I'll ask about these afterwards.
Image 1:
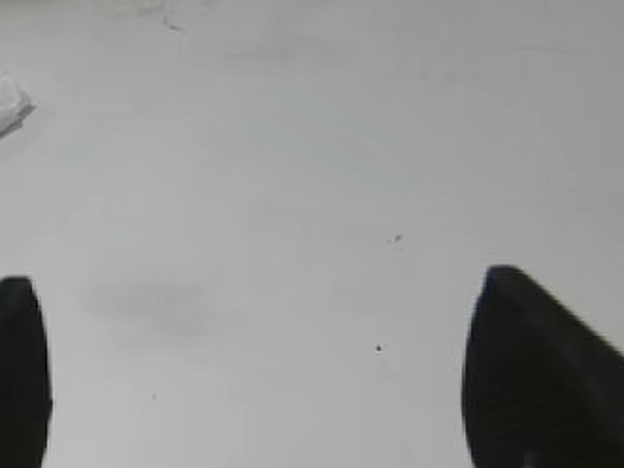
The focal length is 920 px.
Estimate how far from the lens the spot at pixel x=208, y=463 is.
Close to 334 mm.
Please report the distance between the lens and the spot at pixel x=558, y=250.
Depth: 391 mm.
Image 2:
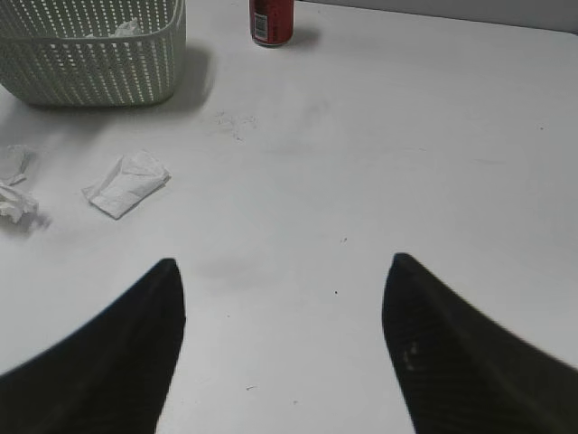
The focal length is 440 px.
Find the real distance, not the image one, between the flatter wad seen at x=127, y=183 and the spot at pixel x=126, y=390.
approx 348 mm
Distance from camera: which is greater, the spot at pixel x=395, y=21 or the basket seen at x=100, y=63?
It's the spot at pixel x=395, y=21.
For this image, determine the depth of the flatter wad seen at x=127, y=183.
Roughly 404 mm from the viewpoint.
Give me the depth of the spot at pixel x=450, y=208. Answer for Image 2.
It's about 411 mm away.
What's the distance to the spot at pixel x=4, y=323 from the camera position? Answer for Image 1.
Approximately 102 mm.
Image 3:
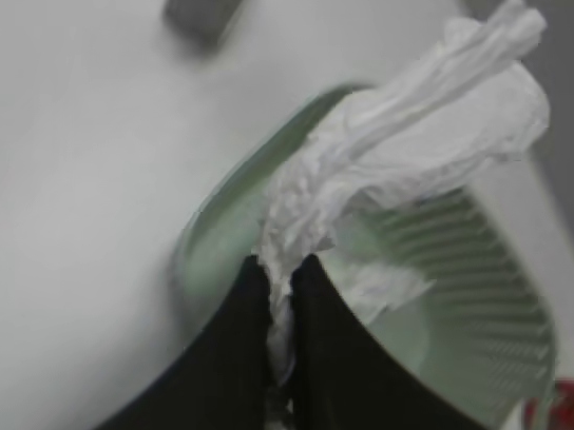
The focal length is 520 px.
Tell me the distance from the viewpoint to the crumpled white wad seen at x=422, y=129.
Depth: 121 mm.
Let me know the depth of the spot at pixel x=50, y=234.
Depth: 277 mm.
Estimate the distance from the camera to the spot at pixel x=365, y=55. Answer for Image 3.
Around 340 mm.
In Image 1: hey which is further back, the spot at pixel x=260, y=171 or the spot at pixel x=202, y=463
I'd go with the spot at pixel x=260, y=171.
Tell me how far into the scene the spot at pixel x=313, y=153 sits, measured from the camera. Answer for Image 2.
452 mm from the camera.
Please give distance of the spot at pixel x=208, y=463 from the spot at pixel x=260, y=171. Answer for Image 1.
I'd say 131 mm.
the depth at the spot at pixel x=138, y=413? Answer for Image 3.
The camera is 66 mm from the spot at pixel x=138, y=413.
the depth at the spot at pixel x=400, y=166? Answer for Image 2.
Depth: 442 mm.
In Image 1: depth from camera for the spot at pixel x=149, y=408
Its depth is about 343 mm.
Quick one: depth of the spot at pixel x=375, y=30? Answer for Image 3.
Depth: 342 mm.
